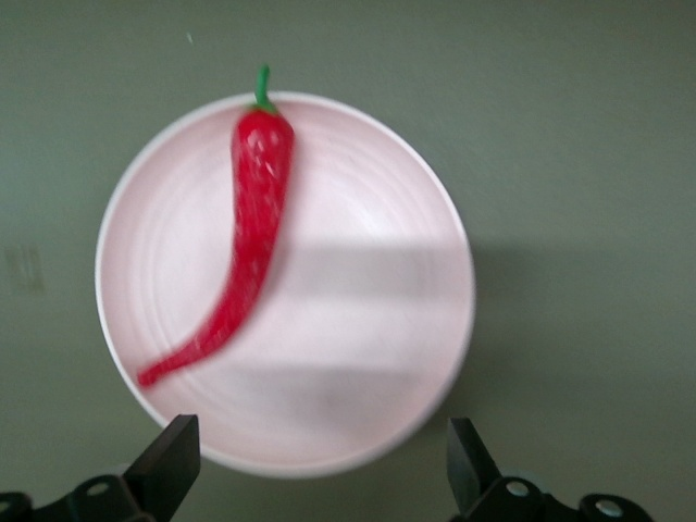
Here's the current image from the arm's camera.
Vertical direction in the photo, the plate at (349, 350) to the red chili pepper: up.
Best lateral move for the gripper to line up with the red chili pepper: left.
